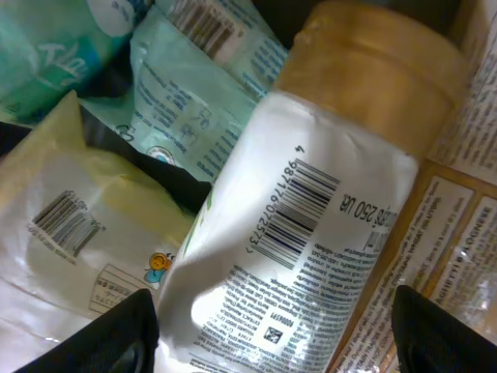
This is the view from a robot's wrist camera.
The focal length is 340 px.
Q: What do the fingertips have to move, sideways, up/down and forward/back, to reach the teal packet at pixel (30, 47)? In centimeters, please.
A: Left 7.5 centimeters, up 6.6 centimeters, forward 3.9 centimeters
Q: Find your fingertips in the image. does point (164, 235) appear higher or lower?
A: Higher
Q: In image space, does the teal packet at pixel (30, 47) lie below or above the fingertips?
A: Above
